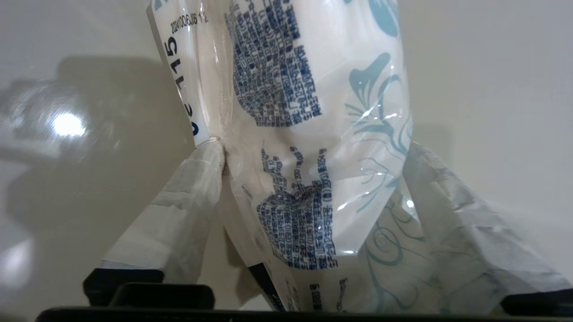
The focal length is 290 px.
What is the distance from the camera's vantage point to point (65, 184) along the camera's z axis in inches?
11.74

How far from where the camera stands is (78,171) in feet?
1.01
